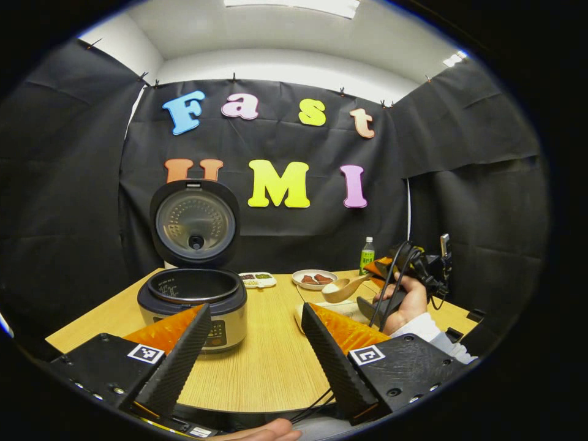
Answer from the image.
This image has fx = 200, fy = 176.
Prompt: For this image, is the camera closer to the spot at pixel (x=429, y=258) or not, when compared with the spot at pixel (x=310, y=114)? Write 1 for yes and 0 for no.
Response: 1

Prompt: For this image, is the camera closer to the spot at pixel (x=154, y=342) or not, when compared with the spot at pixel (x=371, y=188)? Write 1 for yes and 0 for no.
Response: 1

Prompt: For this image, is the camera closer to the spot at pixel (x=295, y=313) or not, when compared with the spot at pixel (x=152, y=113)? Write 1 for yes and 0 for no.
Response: 1

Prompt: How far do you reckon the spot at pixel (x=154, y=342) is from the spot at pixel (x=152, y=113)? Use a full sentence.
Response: Taking depth into account, the spot at pixel (x=154, y=342) and the spot at pixel (x=152, y=113) are 136.0 centimetres apart.

